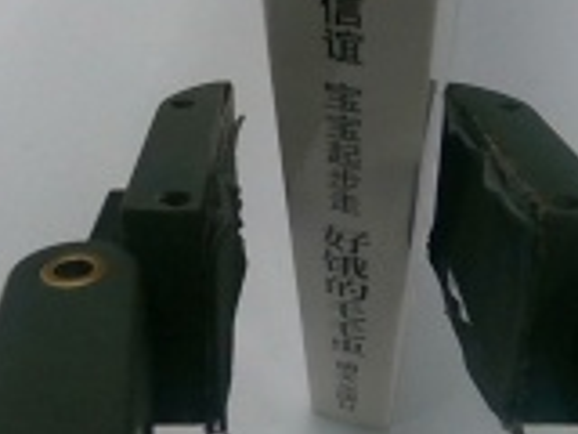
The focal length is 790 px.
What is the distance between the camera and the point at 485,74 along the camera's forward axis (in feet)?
0.687

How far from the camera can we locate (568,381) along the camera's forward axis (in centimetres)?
8.3

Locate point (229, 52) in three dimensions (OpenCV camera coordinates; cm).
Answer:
(-1.7, -4.6, 21.8)

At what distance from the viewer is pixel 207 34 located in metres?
0.222

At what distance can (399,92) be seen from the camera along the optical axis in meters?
0.080

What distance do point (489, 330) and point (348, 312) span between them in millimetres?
30

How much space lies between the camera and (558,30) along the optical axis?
0.216 meters

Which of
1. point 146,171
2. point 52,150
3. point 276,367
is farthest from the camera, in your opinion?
point 52,150

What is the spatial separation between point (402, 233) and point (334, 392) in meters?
0.064

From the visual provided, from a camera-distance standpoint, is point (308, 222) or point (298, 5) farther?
point (308, 222)

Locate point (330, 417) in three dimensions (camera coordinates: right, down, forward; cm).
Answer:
(0.8, 4.0, 16.2)

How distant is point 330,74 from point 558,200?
0.026 m

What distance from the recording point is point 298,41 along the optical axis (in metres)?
0.077

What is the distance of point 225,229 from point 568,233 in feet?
0.118

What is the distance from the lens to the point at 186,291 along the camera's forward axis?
81 mm

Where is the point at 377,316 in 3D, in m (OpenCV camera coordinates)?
(0.013, 0.014, 0.114)

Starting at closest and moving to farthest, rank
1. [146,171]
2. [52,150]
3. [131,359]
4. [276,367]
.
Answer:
[131,359] → [146,171] → [276,367] → [52,150]

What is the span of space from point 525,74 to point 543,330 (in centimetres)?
14.3

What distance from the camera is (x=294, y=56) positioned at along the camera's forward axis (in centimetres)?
7.9

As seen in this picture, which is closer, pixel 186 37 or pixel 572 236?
pixel 572 236

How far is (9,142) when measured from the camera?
0.205 meters

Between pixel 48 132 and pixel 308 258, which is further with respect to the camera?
pixel 48 132
